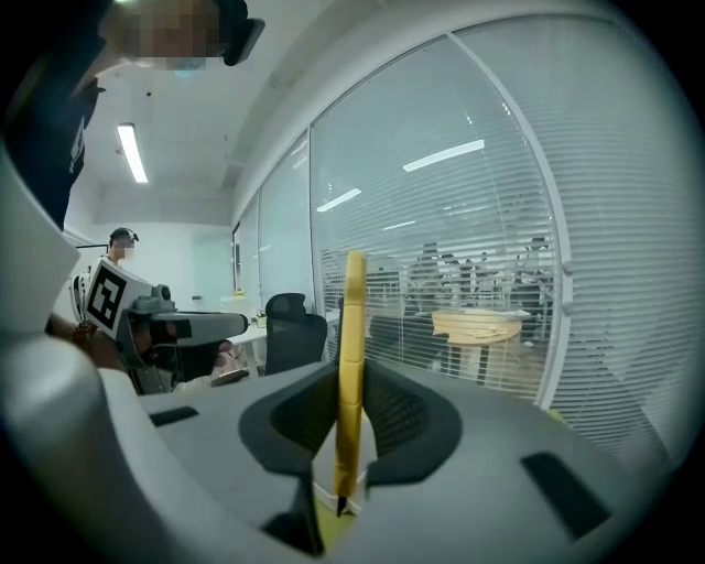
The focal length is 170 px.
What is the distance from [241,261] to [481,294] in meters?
2.886

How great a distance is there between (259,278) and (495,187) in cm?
198.5

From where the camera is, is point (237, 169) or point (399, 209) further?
point (237, 169)

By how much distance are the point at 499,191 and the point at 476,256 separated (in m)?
0.210

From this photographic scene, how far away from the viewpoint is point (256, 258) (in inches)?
69.27

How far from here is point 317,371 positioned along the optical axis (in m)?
0.088

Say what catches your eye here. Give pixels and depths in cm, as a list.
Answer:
- utility knife (350, 332): 10.1 cm

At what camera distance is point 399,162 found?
0.571 metres

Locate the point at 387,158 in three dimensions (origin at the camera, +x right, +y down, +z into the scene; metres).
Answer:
(0.143, -0.510, 0.605)

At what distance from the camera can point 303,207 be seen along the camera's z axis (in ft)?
3.359

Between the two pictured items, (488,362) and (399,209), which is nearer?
(488,362)

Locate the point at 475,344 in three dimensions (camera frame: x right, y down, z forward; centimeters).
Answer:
(38.9, 20.9, 44.1)

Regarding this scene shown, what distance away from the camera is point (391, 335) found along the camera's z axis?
664 mm

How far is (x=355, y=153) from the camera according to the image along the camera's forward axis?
717 mm

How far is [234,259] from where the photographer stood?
2995mm

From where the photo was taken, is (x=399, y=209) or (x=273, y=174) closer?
(x=399, y=209)

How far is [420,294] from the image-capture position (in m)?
0.569

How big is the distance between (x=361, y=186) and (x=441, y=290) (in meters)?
0.560
